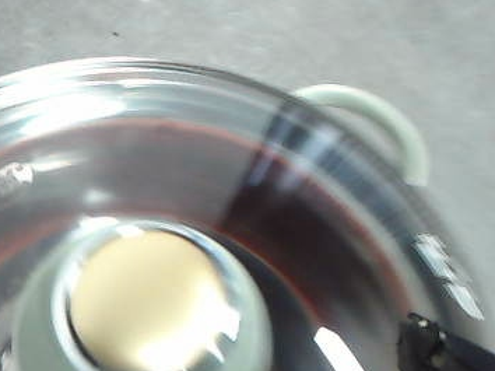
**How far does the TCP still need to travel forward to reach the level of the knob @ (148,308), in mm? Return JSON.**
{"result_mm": 26}

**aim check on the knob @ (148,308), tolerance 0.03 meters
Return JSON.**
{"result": true}

